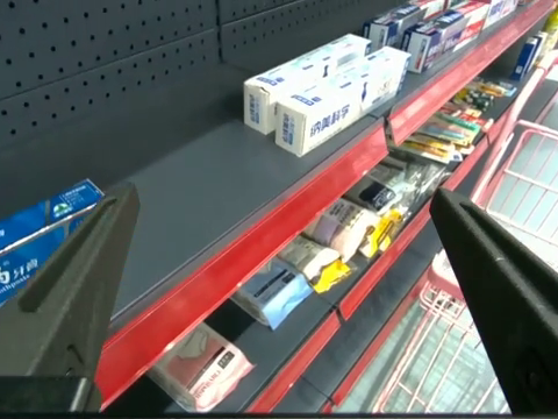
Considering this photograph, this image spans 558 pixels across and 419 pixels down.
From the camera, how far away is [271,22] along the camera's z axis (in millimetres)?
693

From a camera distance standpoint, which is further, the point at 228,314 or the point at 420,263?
the point at 420,263

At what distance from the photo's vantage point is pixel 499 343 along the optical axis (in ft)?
0.308

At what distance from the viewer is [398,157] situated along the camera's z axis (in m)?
1.029

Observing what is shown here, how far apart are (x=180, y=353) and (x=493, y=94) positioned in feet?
4.499

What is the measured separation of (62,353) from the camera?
0.250ft

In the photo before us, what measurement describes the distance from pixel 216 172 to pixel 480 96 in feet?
4.334

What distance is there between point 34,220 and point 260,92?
25.8 cm

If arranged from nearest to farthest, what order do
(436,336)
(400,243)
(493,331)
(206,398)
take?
1. (493,331)
2. (206,398)
3. (400,243)
4. (436,336)

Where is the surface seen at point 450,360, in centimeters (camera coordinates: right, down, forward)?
(53.2, 47.0, 120.4)

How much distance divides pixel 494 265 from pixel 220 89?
1.656 feet

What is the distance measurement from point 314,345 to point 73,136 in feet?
1.788

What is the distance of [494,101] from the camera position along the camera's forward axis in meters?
1.372

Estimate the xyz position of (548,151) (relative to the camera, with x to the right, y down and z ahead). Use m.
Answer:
(1.394, -0.298, 2.049)

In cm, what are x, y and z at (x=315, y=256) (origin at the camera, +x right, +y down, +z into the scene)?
(7.5, 9.8, 79.1)

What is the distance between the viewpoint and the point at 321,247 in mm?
815

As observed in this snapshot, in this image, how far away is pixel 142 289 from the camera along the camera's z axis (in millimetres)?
280

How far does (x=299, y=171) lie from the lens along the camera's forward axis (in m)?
0.392

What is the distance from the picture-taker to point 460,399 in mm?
1120

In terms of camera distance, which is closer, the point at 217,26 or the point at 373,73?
the point at 373,73

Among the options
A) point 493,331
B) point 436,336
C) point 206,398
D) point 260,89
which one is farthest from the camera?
point 436,336

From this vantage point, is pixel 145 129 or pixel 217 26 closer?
pixel 145 129

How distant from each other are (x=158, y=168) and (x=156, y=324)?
0.591 feet
